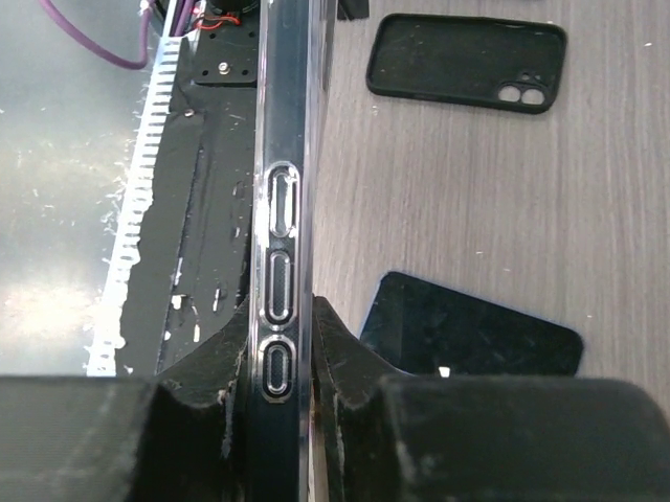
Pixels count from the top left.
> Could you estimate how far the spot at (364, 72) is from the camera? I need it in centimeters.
About 40.3 centimeters.
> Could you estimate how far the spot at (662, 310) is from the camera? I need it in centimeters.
About 32.8 centimeters.
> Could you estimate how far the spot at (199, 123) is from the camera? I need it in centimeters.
About 41.1 centimeters.
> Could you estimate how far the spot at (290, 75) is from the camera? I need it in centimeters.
About 8.1 centimeters.
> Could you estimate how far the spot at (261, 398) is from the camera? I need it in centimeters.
About 7.9 centimeters.
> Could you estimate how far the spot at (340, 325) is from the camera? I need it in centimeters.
About 11.4 centimeters.
